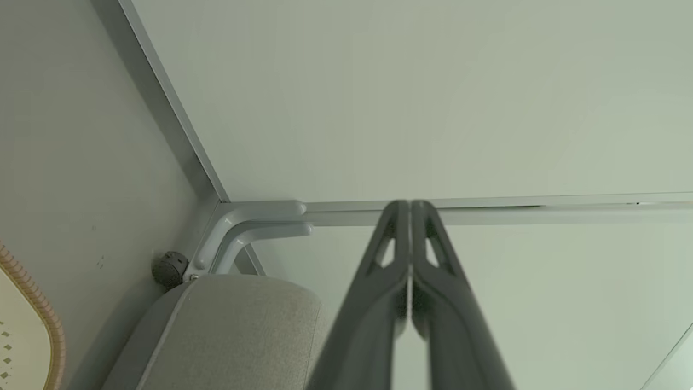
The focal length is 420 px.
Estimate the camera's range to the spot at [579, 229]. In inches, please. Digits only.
31.8
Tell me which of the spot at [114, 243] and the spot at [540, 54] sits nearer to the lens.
spot at [540, 54]
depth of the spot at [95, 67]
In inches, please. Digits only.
26.4
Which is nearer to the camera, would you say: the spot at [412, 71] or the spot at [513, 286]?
spot at [412, 71]
